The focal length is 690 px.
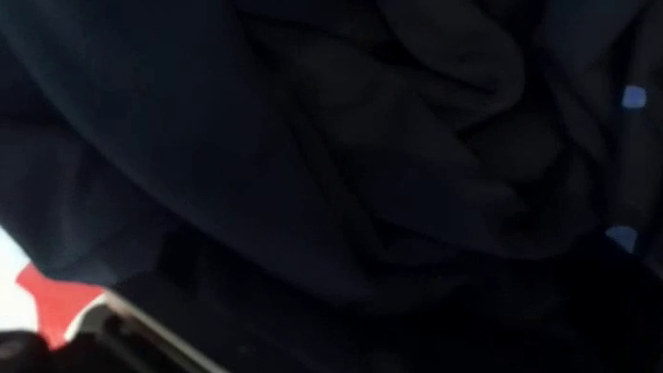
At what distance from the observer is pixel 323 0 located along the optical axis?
0.153 meters

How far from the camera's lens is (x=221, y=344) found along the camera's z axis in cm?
10.1

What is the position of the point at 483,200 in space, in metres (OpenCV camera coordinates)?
(0.033, 0.003, 0.156)

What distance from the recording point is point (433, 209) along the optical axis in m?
0.156

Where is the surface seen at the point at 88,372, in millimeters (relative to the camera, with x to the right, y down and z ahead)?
(-38, 29, 107)

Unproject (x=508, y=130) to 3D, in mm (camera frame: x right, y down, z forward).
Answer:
(40, -13, 163)

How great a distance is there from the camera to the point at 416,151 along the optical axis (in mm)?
156

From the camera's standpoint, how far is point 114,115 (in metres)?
0.142

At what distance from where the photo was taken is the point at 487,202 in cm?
15.6

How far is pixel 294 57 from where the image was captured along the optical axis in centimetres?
15.3

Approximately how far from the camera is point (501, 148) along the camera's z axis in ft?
0.536

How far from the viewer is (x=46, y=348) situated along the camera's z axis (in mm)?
104
